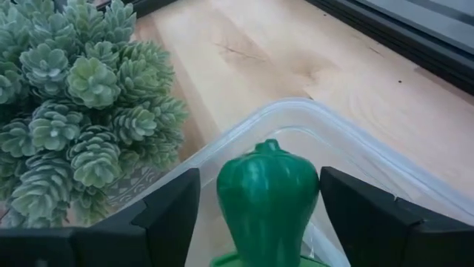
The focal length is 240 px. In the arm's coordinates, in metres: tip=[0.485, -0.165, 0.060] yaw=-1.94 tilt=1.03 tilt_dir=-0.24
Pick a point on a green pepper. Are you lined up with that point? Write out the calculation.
Green pepper: at (267, 190)
Spot straight below the gripper: (261, 175)
Offset right in the image ≈ 0.004 m
Offset up in the image ≈ -0.012 m
Image right, in the arm's axes = (cos(yaw), sin(yaw)) = (cos(-1.94), sin(-1.94)) = (-0.361, -0.933)
Image up, in the arm's axes = (-sin(yaw), cos(yaw)) = (0.933, -0.361)
Move = offset right * image right + offset up * image up = 0.004 * (-0.361, -0.933) + (-0.012) * (0.933, -0.361) = (-0.013, 0.001) m
New position = tip + move = (0.485, -0.165) + (-0.013, 0.001) = (0.472, -0.164) m
Length of the move = sqrt((-0.013)^2 + 0.001^2) = 0.013 m
Lined up (within 0.02 m)? 0.013 < 0.02, so yes
